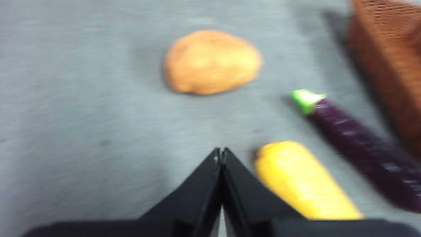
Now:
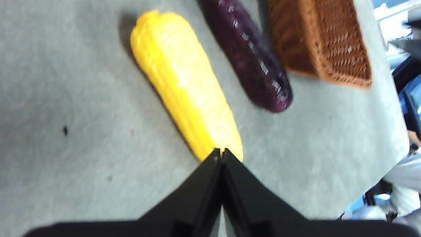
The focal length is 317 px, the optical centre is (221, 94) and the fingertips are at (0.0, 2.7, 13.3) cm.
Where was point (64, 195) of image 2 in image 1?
out of view
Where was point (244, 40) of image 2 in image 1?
[360, 145]
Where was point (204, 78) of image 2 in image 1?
[324, 190]
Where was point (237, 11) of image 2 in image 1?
[346, 122]
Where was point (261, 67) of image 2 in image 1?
[385, 167]
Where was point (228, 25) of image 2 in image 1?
[341, 136]
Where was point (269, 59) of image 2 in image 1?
[393, 157]
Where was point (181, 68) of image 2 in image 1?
[300, 184]
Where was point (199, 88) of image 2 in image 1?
[322, 199]
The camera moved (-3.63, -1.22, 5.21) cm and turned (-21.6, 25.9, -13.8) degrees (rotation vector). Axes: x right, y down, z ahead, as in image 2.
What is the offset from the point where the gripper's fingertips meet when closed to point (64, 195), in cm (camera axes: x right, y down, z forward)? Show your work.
In image 1: out of view, so can't triangulate
Estimated depth ≈ 17.0 cm
Right of the camera = (x − centre x) × depth ÷ focal length = (64 − 221) × 17.0 ÷ 317 = -8.4 cm
Down from the camera = (y − centre y) × depth ÷ focal length = (195 − 94) × 17.0 ÷ 317 = 5.4 cm
Offset = (right, down, depth) − fingertips = (-8.4, 5.4, 17.0) − (0.0, 2.7, 13.3) = (-8.4, 2.7, 3.7) cm
Between the fingers? no
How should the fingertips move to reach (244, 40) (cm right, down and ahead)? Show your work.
In image 1: (360, 145)
Lens distortion: small
Corrected for the turn = (360, 145) rotated by (21.6, -25.9, 13.8) degrees = (208, 36)
Parallax in x = 208 − 244 = -36 px
Pixels from centre = 208 − 221 = -13 px
Depth = (focal length × move right − pixels from centre × move ahead) ÷ parallax = (317 × (-3.63) − (-13) × 5.21) ÷ (-36) = (-1150.71 − (-67.73)) ÷ (-36) = -1082.98 ÷ (-36) = 30.1 cm
Right of the camera = (x − centre x) × depth ÷ focal length = (244 − 221) × 30.1 ÷ 317 = 2.2 cm
Down from the camera = (y − centre y) × depth ÷ focal length = (40 − 94) × 30.1 ÷ 317 = -5.1 cm
Offset = (right, down, depth) − fingertips = (2.2, -5.1, 30.1) − (0.0, 2.7, 13.3) = (2.2, -7.8, 16.8) cm
Between the fingers? no
